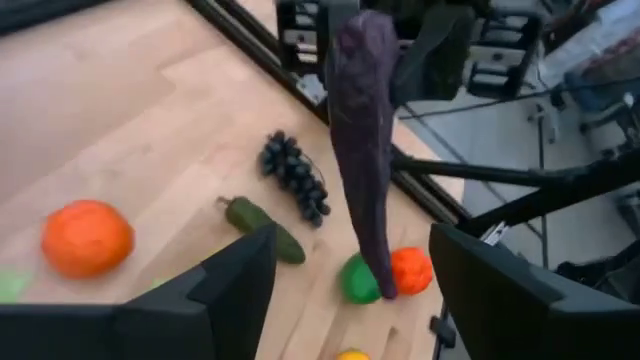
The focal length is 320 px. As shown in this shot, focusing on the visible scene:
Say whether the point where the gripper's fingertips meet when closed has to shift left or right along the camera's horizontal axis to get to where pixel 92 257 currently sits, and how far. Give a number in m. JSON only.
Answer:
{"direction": "left", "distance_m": 0.214}

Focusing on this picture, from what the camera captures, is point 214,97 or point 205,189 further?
point 214,97

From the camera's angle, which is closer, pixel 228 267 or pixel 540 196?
pixel 228 267

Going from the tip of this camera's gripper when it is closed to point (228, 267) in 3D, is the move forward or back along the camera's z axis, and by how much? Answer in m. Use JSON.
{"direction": "back", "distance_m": 0.036}

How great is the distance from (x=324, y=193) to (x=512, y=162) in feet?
10.519

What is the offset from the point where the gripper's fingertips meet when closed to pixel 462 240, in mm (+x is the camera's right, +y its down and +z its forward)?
(28, -3, -21)

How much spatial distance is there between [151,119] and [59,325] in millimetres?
457

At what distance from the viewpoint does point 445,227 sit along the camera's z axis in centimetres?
9.9

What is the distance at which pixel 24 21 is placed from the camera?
1.276ft

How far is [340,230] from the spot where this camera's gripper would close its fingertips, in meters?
0.418

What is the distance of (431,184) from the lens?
0.678 meters

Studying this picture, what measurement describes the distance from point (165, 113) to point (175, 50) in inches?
4.91

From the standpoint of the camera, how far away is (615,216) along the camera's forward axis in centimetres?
390.8

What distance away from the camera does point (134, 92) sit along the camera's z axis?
437mm

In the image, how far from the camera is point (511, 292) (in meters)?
0.066

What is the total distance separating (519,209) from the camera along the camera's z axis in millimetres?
568

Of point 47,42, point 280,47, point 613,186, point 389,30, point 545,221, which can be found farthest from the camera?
point 545,221

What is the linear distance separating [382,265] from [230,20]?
0.555 metres

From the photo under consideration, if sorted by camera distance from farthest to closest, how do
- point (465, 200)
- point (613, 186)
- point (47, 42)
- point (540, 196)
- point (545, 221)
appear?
1. point (545, 221)
2. point (465, 200)
3. point (540, 196)
4. point (613, 186)
5. point (47, 42)

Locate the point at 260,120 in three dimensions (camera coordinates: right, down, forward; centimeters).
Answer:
(-10.2, -10.3, 53.3)

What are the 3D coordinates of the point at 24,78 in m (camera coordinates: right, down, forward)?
(-0.347, -0.122, 0.374)

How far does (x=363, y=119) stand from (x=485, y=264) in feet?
0.350

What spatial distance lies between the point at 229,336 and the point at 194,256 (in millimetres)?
350

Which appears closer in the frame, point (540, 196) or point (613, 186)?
point (613, 186)

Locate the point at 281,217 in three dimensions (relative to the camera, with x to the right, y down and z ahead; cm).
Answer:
(-6.0, 5.0, 47.5)

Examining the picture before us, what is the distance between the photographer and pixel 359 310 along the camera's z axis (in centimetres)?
47.6

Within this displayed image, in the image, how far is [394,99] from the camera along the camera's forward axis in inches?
6.79
